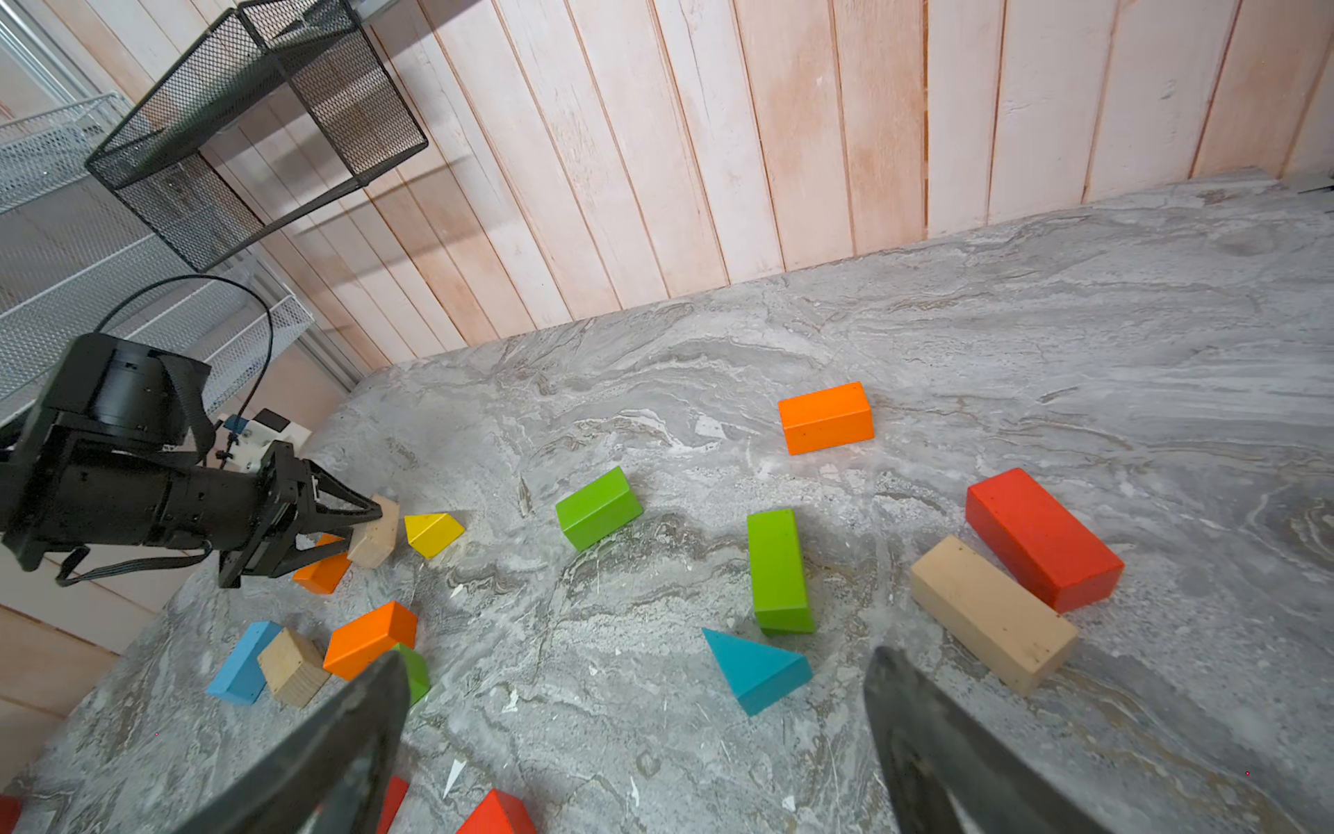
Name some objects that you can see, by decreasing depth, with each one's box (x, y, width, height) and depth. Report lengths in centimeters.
- blue block: [206, 621, 75, 84], 40.4 cm
- beige wooden block: [258, 628, 72, 80], 38.3 cm
- orange block: [324, 602, 94, 78], 36.4 cm
- green block: [557, 467, 86, 85], 36.2 cm
- orange block: [779, 382, 96, 73], 32.6 cm
- green block: [748, 509, 68, 124], 25.9 cm
- blue block: [702, 629, 111, 87], 23.6 cm
- red block: [966, 468, 159, 145], 22.1 cm
- beige wooden block: [911, 536, 167, 160], 20.3 cm

